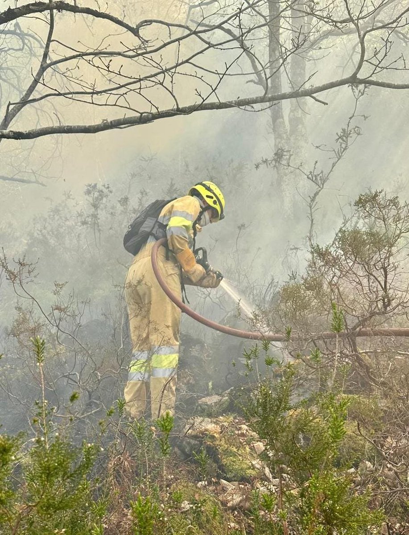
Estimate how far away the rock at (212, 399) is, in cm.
426.2
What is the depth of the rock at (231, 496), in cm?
218.2
